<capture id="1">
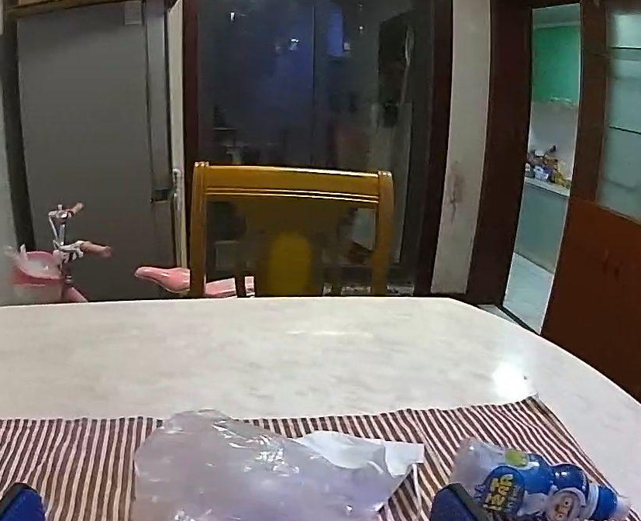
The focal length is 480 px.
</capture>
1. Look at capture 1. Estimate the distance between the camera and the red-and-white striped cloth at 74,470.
Roughly 0.33 m from the viewpoint.
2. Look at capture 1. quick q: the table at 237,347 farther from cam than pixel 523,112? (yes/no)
No.
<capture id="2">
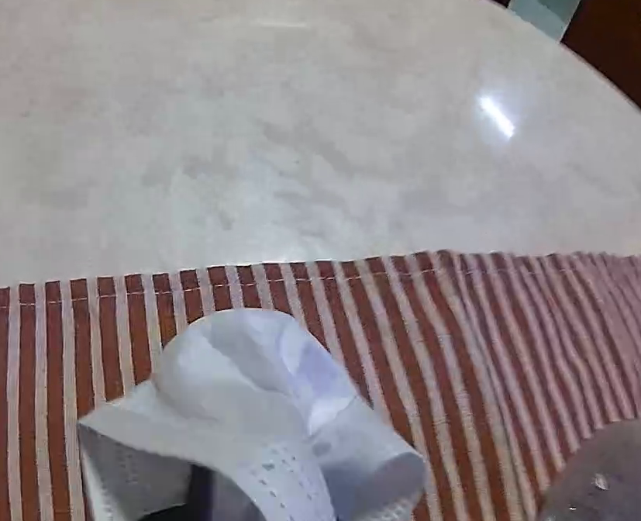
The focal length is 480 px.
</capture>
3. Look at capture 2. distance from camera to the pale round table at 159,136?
0.20 m or so.
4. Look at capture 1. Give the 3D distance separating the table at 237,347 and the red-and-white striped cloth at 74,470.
Close to 0.28 m.
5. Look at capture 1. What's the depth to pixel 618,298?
1.83 m from the camera.
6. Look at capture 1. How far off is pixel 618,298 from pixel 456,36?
Somewhere around 1.72 m.
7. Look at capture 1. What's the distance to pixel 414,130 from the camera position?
2.90 m or so.
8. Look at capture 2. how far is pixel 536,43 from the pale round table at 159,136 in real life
Around 0.38 m.
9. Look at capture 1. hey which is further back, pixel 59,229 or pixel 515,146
The farther one is pixel 515,146.
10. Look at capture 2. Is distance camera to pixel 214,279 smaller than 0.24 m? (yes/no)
Yes.
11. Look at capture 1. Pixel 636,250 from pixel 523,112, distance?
I get 1.34 m.
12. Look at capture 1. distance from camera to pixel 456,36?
The depth is 2.59 m.
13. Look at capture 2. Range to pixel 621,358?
Roughly 0.18 m from the viewpoint.
